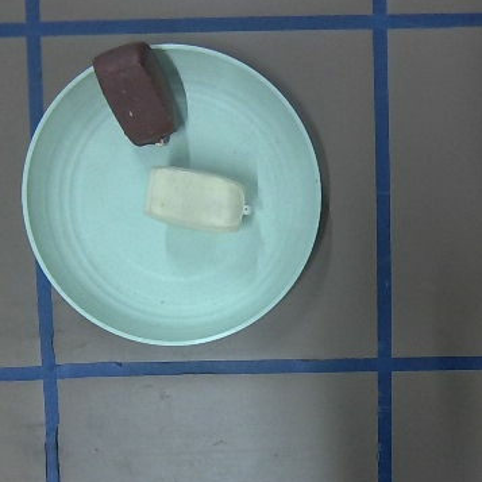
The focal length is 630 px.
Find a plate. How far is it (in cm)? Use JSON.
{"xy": [157, 282], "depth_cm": 44.4}
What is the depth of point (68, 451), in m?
0.46
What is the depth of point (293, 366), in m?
0.45
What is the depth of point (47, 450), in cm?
45.5
